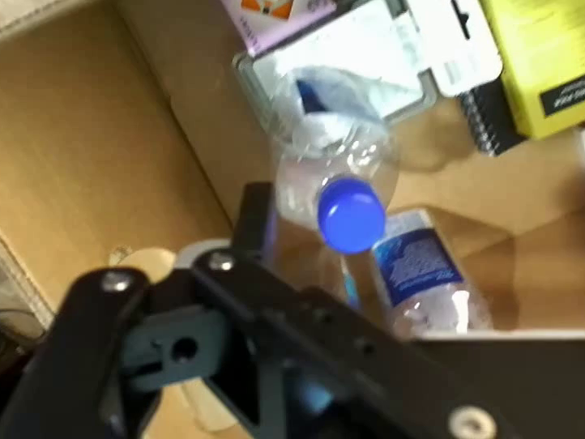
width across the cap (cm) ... 3.0
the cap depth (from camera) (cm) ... 26.2
